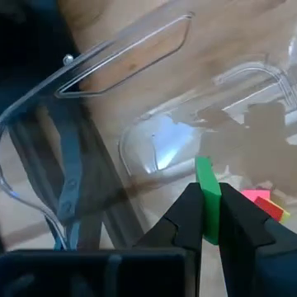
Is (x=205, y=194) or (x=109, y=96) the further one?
(x=109, y=96)

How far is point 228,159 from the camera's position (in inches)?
8.11

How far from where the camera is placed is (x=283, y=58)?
18.2 centimetres

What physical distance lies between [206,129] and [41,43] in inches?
6.14

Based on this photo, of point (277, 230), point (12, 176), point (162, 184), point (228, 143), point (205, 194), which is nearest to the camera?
point (277, 230)

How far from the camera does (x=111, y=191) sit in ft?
0.79

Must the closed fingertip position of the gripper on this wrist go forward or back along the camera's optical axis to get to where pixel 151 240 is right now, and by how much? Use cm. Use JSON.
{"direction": "back", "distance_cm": 4.4}

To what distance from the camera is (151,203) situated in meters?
0.24

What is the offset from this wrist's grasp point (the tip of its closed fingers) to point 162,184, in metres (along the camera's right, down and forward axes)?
(-0.013, 0.011, 0.125)

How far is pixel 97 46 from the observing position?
0.796 feet

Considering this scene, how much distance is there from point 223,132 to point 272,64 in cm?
6.2

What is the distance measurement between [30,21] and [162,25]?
0.11 metres

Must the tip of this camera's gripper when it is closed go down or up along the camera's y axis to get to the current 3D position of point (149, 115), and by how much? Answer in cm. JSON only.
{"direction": "up", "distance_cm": 4.8}

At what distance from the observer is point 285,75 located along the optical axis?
0.599ft

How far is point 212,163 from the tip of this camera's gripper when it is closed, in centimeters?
10.8

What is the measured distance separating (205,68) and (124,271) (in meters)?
0.19

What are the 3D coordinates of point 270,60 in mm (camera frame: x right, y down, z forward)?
(89, -65, 186)

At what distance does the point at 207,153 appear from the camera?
0.21 m

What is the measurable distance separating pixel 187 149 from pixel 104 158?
7.7 cm

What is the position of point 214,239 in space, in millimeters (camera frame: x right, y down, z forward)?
(24, 33, 92)

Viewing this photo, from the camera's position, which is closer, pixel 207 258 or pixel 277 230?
pixel 277 230

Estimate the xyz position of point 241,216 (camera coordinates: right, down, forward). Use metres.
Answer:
(0.026, 0.019, 0.072)

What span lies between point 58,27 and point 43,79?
0.149ft

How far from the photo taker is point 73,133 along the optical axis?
0.23 meters

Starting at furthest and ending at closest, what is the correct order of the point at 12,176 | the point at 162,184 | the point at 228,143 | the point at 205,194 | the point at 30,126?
the point at 12,176
the point at 30,126
the point at 162,184
the point at 228,143
the point at 205,194

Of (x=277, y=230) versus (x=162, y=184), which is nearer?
(x=277, y=230)

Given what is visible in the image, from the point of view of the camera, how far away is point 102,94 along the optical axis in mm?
246
